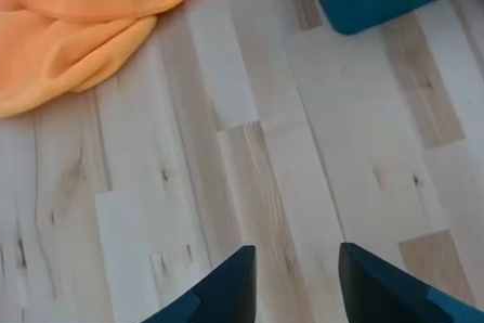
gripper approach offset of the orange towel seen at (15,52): 284 millimeters.
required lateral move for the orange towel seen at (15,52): Left.
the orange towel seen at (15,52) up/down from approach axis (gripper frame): Up 75 millimeters.
